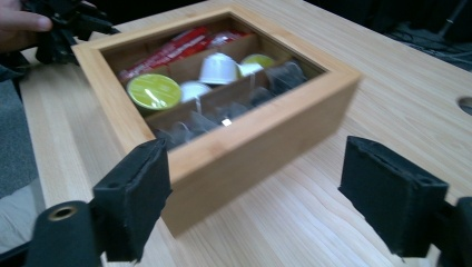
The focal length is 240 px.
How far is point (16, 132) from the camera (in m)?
1.22
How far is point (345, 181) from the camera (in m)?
0.09
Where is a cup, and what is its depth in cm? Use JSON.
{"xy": [218, 71], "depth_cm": 27.8}
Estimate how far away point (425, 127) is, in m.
0.31
